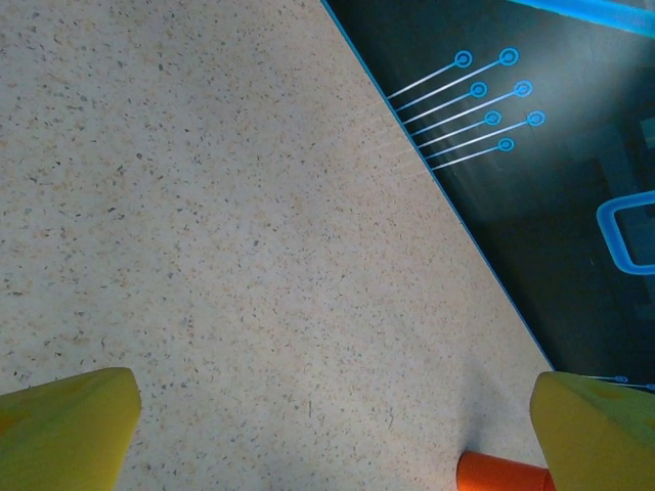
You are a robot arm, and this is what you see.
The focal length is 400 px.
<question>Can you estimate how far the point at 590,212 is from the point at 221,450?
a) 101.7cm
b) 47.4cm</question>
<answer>b)</answer>
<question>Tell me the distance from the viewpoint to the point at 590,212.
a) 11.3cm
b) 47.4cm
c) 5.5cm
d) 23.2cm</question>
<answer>b)</answer>
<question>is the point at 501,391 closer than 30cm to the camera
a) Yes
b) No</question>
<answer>b)</answer>
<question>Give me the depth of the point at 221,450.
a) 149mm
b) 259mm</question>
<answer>b)</answer>
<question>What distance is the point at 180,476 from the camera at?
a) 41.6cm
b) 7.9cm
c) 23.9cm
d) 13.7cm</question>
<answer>c)</answer>
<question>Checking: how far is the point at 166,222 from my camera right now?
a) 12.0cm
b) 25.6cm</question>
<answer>b)</answer>
